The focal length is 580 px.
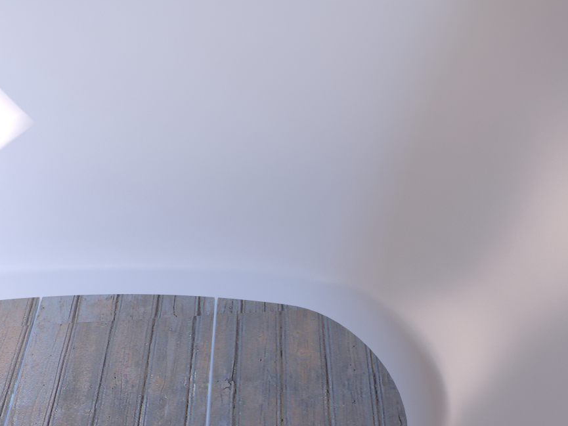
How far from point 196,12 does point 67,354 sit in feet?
2.39

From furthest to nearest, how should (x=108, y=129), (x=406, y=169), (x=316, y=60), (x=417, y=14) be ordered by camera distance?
(x=108, y=129) → (x=406, y=169) → (x=316, y=60) → (x=417, y=14)

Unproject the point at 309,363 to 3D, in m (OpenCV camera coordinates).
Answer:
(0.05, 0.30, 1.14)

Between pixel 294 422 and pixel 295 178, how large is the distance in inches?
18.0

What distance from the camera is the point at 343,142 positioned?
1.06 metres

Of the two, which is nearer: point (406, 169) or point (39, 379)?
point (406, 169)

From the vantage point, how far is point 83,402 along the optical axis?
1136 millimetres

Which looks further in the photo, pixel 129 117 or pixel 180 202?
pixel 180 202

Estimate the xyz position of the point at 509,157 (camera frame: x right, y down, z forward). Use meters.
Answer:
(0.36, -0.09, 0.91)

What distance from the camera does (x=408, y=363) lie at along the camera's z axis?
1.11 m

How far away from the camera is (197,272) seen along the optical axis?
1272 millimetres

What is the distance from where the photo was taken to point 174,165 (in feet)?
3.79

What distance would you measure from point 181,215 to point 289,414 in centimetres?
45

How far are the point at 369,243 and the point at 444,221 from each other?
17 centimetres

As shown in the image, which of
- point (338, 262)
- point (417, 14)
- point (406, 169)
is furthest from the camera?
point (338, 262)

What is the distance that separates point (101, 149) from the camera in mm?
1148

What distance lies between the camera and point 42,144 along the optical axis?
115 cm

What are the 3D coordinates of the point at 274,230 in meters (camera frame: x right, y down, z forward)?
(-0.02, 0.04, 1.21)

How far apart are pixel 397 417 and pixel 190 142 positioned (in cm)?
64

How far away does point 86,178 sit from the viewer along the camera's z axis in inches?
46.9

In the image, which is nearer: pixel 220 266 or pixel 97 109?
pixel 97 109

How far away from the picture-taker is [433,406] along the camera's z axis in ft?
3.44

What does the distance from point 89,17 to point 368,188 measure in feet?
1.87
